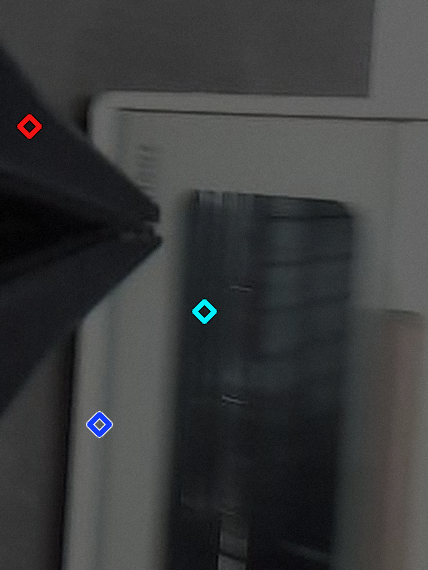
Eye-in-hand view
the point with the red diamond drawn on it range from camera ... 9.4 centimeters
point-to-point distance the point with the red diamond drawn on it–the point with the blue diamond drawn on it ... 36.1 centimeters
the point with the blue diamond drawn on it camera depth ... 44.4 centimeters
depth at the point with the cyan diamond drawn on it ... 41.5 centimeters
